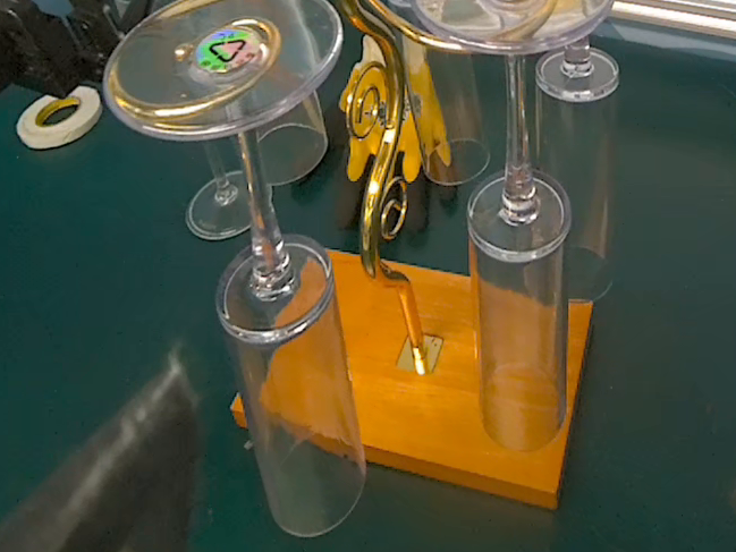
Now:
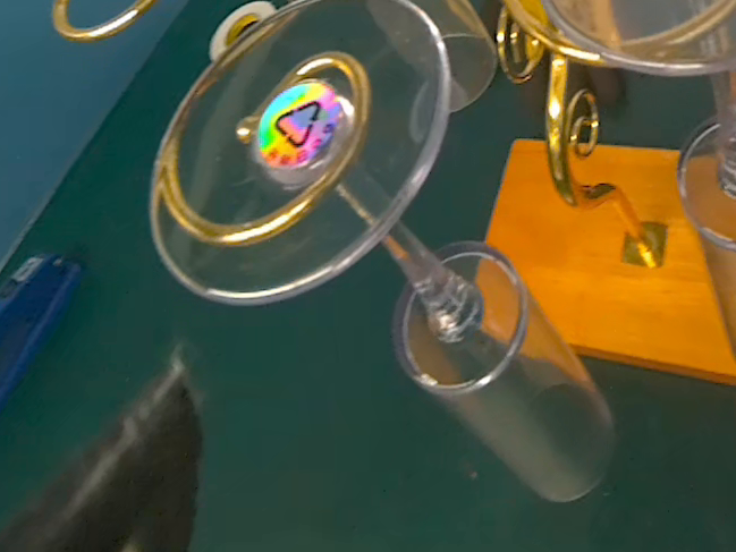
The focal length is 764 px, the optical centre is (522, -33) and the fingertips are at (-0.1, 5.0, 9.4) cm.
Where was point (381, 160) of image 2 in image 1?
[284, 78]
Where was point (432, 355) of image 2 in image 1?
[244, 309]
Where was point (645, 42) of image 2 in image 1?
[468, 29]
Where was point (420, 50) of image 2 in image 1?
[321, 23]
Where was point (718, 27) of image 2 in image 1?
[517, 34]
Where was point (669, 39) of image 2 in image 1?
[484, 30]
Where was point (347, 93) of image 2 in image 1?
[264, 40]
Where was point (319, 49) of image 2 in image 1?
[250, 14]
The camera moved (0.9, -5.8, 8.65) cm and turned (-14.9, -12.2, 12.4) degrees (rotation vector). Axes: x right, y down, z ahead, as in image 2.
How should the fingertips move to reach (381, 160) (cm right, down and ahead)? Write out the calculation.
Same point in image 1: (284, 78)
Lens distortion: small
With the camera's turn undone = (284, 78) rotated by (14.9, 12.2, -12.4) degrees = (461, -92)
Disparity in y = -92 - 160 = -252 px
Pixels from centre = -92 - (-33) = -59 px
Depth = (focal length * move down - pixels from centre * move ahead) / disparity = (764 * (-5.8) - (-59) * 8.65) / (-252) = (-4431.2 - (-510.35)) / (-252) = -3920.85 / (-252) = 15.6 cm
Right of the camera: about -2.9 cm
Down from the camera: about 3.7 cm
Offset = (right, down, depth) - fingertips = (-2.9, 3.7, 15.6) - (-0.1, 5.0, 9.4) = (-2.8, -1.3, 6.2) cm
Between the fingers? no
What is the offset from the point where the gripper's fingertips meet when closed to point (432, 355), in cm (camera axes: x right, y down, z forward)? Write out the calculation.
Same point in image 1: (244, 309)
Lens distortion: small
With the camera's turn undone = (244, 309) rotated by (14.9, 12.2, -12.4) degrees = (481, 111)
Disparity in y = 111 - 355 = -244 px
Pixels from centre = 111 - (-33) = 144 px
Depth = (focal length * move down - pixels from centre * move ahead) / disparity = (764 * (-5.8) - 144 * 8.65) / (-244) = (-4431.2 - 1245.6) / (-244) = -5676.8 / (-244) = 23.3 cm
Right of the camera: about -2.7 cm
Down from the camera: about 11.1 cm
Offset = (right, down, depth) - fingertips = (-2.7, 11.1, 23.3) - (-0.1, 5.0, 9.4) = (-2.6, 6.1, 13.9) cm
Between the fingers? no
